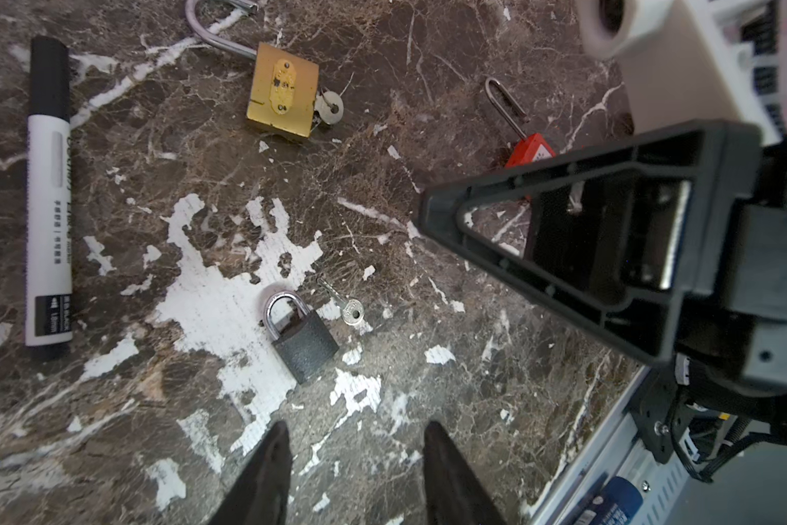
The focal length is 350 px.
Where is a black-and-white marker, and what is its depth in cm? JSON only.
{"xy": [47, 192], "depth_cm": 16.0}
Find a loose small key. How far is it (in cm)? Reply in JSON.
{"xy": [344, 304], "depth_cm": 23.1}
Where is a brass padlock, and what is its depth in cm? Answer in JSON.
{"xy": [282, 90], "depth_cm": 20.9}
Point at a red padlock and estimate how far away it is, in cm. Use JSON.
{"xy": [529, 149], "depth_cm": 29.0}
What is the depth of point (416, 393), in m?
0.25
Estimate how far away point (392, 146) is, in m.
0.26
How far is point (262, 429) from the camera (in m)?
0.20
